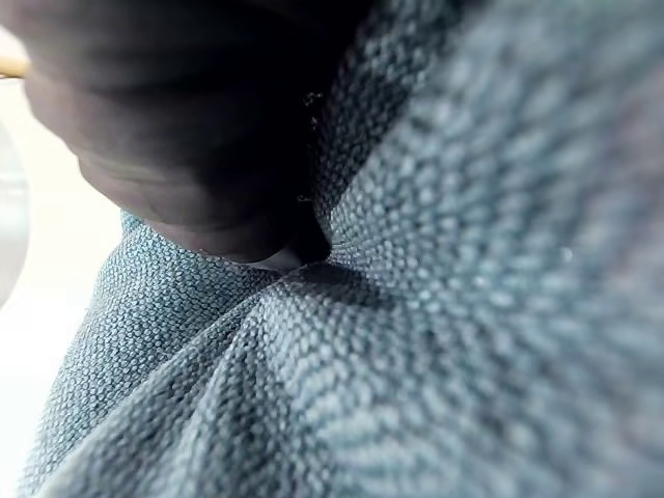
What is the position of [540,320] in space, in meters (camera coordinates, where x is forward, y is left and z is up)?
(0.039, -0.027, -0.007)

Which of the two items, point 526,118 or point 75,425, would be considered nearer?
point 526,118

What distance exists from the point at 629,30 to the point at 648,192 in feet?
0.052

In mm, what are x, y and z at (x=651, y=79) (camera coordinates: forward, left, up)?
(29, -31, 17)

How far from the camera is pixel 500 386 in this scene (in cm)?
3.9

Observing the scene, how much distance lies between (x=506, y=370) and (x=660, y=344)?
15 millimetres

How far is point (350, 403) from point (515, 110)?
44 mm

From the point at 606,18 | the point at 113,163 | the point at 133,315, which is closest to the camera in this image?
the point at 606,18

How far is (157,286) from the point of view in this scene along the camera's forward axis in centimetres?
8.6

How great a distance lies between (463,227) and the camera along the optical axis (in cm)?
4.4

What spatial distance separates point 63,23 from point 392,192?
0.047m

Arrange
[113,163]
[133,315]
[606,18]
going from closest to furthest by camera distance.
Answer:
[606,18] → [113,163] → [133,315]

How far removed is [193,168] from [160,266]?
0.154 feet

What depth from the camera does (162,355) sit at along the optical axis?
0.075 metres

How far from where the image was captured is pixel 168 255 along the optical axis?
9.3 centimetres

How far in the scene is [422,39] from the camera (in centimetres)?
4.3

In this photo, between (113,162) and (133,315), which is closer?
(113,162)

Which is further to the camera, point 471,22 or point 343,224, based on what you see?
point 343,224

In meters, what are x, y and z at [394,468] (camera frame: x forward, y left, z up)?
(0.041, -0.009, -0.027)

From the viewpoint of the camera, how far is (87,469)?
5.7 cm

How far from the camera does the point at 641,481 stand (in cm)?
2.9

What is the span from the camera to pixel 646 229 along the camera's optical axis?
0.032 metres
